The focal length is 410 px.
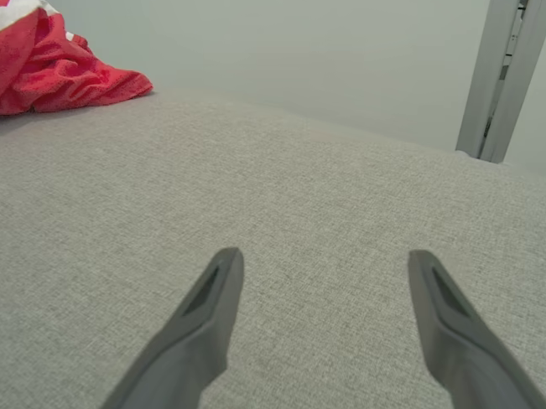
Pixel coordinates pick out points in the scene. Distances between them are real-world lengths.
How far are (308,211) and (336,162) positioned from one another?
0.078 meters

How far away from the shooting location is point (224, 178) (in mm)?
310

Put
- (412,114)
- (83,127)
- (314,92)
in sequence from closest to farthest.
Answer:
1. (83,127)
2. (412,114)
3. (314,92)

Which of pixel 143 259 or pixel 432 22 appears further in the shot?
pixel 432 22

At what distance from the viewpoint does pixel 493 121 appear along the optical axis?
23.48 inches

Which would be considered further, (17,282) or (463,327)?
(17,282)

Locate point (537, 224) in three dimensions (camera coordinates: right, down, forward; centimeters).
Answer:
(17.2, 1.2, 25.5)

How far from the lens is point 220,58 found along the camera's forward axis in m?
0.824

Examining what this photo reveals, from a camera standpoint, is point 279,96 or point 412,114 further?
point 279,96

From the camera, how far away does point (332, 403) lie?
0.161 metres

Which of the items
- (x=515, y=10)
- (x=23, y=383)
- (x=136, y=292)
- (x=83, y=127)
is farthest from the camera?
(x=515, y=10)

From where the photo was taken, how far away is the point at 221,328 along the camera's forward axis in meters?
0.087

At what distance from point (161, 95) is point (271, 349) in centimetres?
38.3

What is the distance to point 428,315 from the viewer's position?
0.084m

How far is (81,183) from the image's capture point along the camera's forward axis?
1.030ft

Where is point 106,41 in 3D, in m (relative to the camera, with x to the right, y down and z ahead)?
(-0.371, -0.367, 0.981)

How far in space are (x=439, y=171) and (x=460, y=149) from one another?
0.360m

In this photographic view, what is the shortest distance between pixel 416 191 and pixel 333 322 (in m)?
0.140

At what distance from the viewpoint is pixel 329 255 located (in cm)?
23.4

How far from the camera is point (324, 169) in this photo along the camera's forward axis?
0.320 m

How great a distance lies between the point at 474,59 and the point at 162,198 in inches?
19.57

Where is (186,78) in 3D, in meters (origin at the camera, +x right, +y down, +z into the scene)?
(-0.178, -0.264, 0.898)

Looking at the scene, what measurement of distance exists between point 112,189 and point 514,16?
1.758 ft
